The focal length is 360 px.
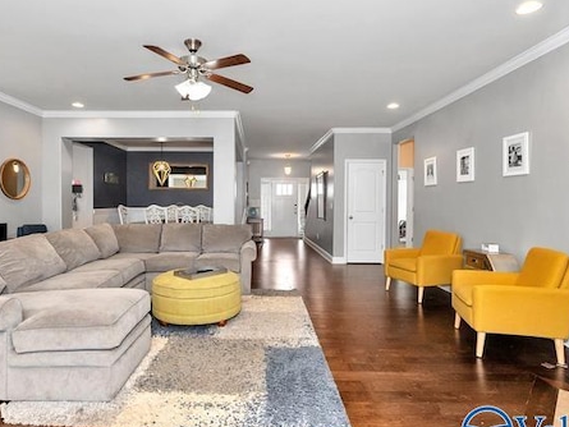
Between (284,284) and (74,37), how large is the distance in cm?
389

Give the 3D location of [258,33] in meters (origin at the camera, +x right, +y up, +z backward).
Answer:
(-0.23, 1.52, -3.03)

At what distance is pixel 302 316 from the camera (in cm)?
383

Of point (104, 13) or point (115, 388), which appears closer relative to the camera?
point (115, 388)

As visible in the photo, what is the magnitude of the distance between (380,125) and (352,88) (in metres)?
2.54

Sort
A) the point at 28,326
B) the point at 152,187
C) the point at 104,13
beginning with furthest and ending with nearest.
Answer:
the point at 152,187
the point at 104,13
the point at 28,326

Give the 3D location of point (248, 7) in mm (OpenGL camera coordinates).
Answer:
(-270, 1509, -2598)

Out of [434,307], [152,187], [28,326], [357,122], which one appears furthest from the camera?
[152,187]

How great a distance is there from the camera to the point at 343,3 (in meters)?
2.60

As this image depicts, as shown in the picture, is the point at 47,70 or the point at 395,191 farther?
the point at 395,191

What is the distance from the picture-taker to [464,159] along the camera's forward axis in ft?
15.8

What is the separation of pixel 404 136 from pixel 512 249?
10.5ft

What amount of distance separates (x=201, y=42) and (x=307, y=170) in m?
9.28

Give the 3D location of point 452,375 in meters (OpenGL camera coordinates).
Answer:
(1.16, -1.14, -2.72)

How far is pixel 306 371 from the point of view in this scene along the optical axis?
2.59 metres

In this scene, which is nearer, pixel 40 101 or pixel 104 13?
pixel 104 13

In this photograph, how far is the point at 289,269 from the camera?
21.5ft

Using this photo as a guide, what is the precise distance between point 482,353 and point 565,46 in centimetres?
269

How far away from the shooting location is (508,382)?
264 cm

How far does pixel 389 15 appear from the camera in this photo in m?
2.82

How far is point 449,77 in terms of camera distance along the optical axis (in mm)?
4345

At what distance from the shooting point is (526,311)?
296cm

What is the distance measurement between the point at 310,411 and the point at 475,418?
92 centimetres
